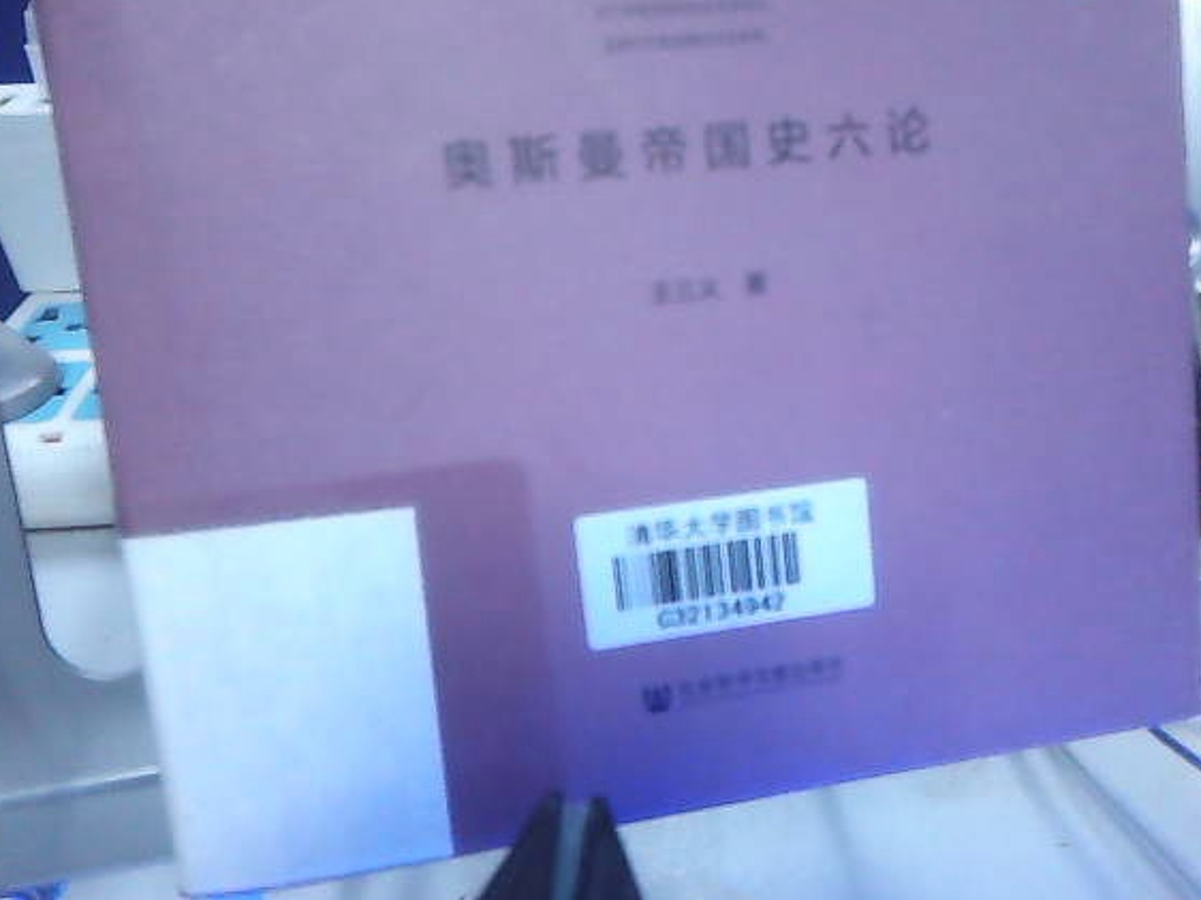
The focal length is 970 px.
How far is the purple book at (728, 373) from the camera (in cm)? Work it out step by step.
Actual size: about 14.0 cm
Edges: (105, 402), (1192, 353)
Apparent size = sqrt((1192 - 105)^2 + (402 - 353)^2) = 1088 px
Depth = focal length * actual size / apparent size = 970 * 14.0 / 1088 = 12.5 cm
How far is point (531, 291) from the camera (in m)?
0.121
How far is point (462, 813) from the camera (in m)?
0.123
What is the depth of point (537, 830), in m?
0.086
